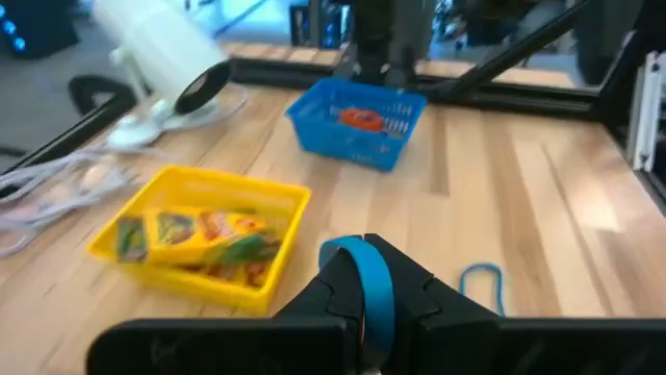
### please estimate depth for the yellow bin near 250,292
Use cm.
Approximately 23.2 cm.

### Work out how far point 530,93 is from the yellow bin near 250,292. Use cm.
About 53.6 cm, straight-line.

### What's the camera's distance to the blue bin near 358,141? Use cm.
Its depth is about 39.9 cm.

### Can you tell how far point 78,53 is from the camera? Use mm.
Close to 2939 mm.

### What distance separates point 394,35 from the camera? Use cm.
Depth: 49.7 cm.

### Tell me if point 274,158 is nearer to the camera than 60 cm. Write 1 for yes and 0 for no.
1

